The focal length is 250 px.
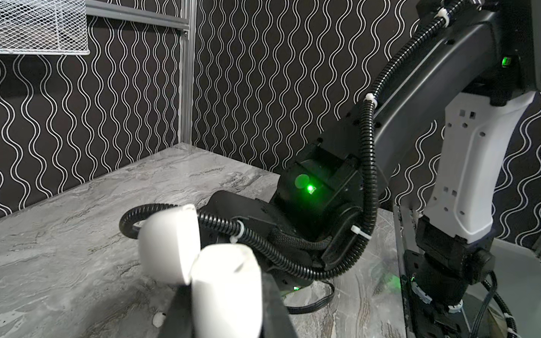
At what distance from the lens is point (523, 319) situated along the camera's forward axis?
20.05 inches

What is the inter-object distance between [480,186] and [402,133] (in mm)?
182

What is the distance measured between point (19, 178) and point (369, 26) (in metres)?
0.876

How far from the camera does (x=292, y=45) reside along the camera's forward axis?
72.4 centimetres

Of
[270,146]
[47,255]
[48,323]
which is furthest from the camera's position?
[270,146]

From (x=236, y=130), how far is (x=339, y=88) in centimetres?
36.1

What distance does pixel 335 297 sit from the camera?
0.457 metres

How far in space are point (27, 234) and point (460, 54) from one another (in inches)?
26.58

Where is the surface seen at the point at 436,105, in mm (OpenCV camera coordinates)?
(153, -57, 263)

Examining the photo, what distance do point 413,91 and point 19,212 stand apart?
0.696 m

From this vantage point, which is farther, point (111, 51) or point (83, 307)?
point (111, 51)

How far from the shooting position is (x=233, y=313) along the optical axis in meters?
0.063

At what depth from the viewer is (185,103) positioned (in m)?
0.911

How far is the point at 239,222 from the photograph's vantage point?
0.205 m

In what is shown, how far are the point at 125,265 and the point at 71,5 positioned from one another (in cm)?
43.2

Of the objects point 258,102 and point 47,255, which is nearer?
point 47,255

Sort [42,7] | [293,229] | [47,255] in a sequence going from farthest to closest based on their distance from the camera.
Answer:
[47,255] > [42,7] > [293,229]

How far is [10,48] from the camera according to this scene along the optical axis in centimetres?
30.6

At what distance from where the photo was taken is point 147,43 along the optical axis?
2.290 feet

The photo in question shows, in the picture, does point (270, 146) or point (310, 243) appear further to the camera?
point (270, 146)

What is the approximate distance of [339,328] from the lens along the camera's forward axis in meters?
0.413

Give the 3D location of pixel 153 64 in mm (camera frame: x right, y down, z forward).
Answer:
(-375, -314, 739)

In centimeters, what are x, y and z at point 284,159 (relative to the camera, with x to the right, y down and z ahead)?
(3.8, -3.4, 84.9)
